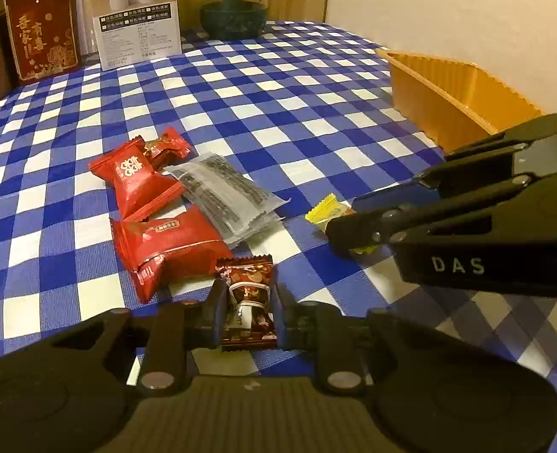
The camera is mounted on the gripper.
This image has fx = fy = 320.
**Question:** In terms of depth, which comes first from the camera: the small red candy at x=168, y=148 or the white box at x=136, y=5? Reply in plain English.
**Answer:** Comparing the small red candy at x=168, y=148 and the white box at x=136, y=5, the smaller distance from the camera belongs to the small red candy.

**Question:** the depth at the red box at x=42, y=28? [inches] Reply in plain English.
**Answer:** Seen from the camera, the red box at x=42, y=28 lies at a depth of 12.4 in.

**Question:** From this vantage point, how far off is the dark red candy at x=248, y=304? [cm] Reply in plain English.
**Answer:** The dark red candy at x=248, y=304 is at a depth of 14.8 cm.

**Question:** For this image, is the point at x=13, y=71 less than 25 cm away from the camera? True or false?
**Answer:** False

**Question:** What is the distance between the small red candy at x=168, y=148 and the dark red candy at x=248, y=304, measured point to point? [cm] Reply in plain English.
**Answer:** distance from the small red candy at x=168, y=148 to the dark red candy at x=248, y=304 is roughly 15.6 cm

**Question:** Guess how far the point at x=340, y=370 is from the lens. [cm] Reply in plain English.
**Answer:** In camera coordinates, the point at x=340, y=370 has a depth of 6.6 cm.

